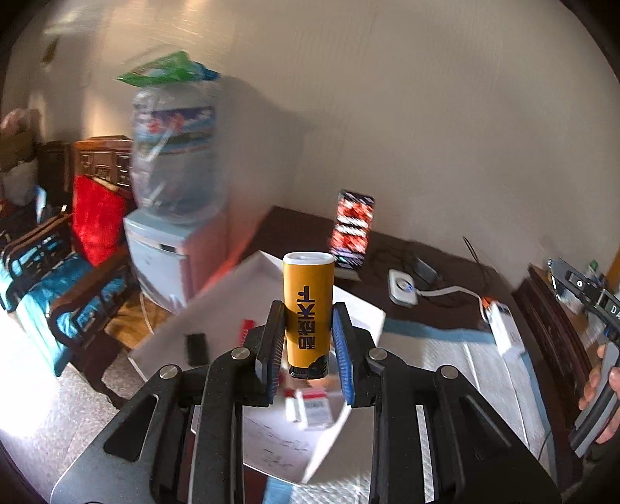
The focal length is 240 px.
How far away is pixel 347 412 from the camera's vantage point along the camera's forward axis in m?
0.229

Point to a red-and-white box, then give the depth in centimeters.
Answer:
(316, 407), 23.4 centimeters

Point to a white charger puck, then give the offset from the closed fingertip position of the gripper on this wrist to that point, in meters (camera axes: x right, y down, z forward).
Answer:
(403, 289), offset (0.209, 0.043, 0.353)

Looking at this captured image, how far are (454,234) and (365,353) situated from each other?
803 millimetres

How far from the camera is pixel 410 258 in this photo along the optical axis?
630mm

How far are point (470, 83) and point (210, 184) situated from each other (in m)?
0.834

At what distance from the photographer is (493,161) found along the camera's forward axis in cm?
55.0

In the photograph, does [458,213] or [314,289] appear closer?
[314,289]

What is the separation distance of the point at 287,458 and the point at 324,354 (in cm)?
20.5

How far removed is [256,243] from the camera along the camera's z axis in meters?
0.539

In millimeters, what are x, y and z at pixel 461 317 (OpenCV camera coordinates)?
(363, 150, 462)

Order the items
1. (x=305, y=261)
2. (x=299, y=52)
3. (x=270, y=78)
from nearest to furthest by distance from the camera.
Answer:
(x=305, y=261), (x=299, y=52), (x=270, y=78)

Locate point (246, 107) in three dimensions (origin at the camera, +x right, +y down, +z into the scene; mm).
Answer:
(-182, -438, 605)

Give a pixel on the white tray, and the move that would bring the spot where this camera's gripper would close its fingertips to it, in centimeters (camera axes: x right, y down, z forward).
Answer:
[229,295], offset (-13.1, 3.6, 25.4)

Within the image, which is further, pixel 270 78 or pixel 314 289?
pixel 270 78

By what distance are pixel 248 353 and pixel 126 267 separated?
2.960ft

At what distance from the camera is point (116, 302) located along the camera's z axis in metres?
0.673

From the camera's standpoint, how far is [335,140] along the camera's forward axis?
62.9 centimetres

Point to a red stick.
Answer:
(245, 328)

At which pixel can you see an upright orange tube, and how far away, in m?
(308, 310), 0.109 m

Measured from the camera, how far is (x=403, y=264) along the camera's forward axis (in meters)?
0.595

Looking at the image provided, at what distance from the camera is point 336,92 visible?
552mm

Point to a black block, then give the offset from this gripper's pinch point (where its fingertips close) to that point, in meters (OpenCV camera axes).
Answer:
(197,348), offset (-0.147, 0.092, 0.147)
